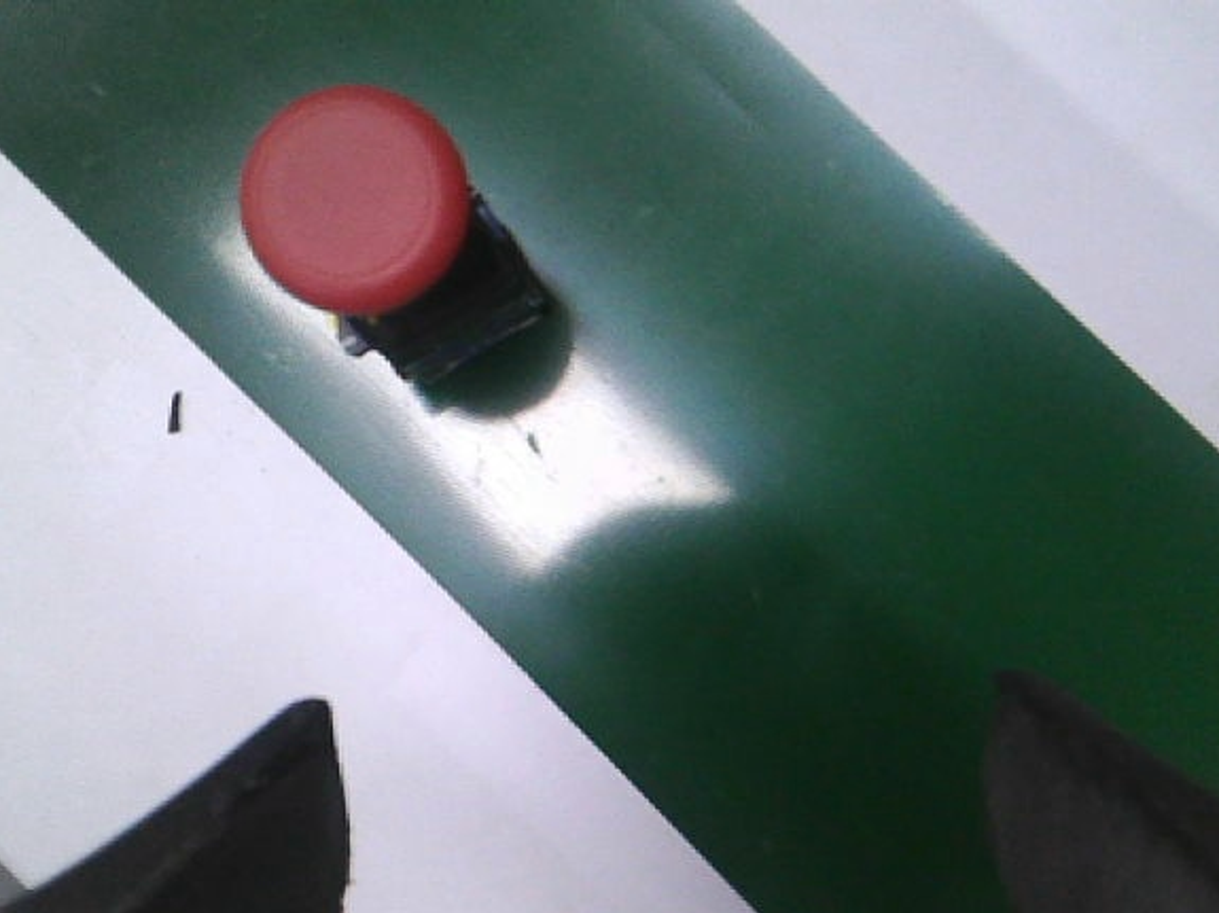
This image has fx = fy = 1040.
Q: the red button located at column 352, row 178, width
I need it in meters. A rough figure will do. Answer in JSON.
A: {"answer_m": 0.03}
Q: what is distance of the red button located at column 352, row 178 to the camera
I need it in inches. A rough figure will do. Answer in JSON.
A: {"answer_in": 6}
